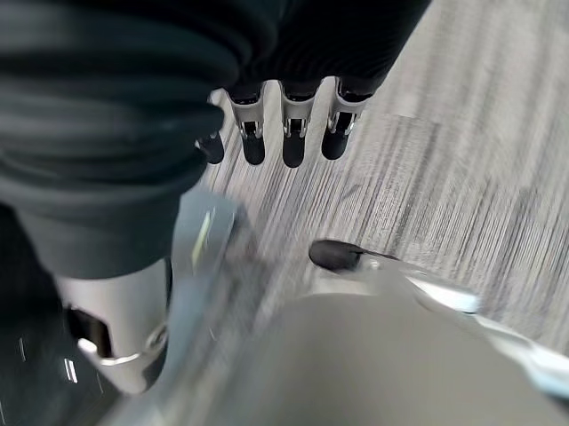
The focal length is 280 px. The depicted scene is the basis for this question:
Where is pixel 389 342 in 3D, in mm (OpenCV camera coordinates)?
(55, 54, 130)

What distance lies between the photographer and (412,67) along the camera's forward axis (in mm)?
571

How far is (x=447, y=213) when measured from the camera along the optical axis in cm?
54.7

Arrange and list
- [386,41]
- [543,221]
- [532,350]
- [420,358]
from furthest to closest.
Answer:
[543,221] > [532,350] > [420,358] > [386,41]

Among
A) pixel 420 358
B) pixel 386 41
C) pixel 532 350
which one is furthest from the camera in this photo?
pixel 532 350

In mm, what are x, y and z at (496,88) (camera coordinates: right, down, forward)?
(446, -272, 550)

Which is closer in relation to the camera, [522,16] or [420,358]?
[420,358]

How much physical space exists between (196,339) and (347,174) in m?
0.48

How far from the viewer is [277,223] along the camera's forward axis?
0.61 m

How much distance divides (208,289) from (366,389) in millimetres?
491

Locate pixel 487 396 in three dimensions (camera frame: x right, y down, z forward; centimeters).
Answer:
(12.0, 9.4, 15.4)

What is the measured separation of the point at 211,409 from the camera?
63.2cm

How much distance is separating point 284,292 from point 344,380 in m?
0.48

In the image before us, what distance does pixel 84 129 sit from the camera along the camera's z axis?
4.4 centimetres

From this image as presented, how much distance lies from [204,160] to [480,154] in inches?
25.68

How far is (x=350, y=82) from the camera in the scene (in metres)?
0.10

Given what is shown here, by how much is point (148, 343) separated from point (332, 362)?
8.5 centimetres

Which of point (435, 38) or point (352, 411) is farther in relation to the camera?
point (435, 38)

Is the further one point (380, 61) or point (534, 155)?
point (534, 155)

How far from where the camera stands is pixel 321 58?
3.13 inches

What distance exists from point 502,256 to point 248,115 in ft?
1.98

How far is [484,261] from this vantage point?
534 mm

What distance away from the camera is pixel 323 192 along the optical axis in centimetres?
59.2
